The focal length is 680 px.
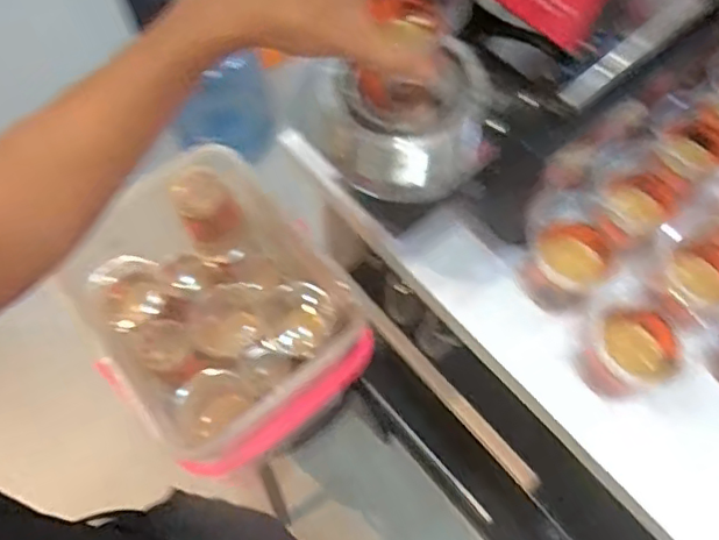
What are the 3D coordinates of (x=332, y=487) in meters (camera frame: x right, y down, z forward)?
(-0.058, 0.460, 1.433)

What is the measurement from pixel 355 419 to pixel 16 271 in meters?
1.097

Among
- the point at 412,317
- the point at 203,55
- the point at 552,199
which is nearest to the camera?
the point at 203,55

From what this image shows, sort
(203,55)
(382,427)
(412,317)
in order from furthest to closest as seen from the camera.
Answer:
(382,427)
(412,317)
(203,55)

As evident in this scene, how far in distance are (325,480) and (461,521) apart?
0.975 ft

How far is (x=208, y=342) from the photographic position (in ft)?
2.712

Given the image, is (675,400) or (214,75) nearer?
(675,400)

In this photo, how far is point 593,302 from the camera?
0.625 meters

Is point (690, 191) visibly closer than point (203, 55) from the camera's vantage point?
No

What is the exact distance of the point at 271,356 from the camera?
82.7cm

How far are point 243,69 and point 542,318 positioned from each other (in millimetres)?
1135

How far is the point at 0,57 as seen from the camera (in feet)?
5.011

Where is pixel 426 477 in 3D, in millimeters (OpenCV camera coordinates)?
(137, 426, 1388)

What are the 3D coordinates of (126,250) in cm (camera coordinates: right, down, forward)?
(-29.8, -2.5, 86.3)

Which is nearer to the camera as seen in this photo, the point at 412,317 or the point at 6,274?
the point at 6,274

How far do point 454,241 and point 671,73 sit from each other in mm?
295

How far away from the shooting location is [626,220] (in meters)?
0.645

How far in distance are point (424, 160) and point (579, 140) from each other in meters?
0.183

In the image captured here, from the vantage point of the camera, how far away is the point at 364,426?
1.447m

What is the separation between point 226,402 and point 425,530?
0.708m

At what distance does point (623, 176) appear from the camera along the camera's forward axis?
25.80 inches

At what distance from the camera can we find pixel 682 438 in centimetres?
66.2

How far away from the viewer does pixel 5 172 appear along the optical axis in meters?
0.403
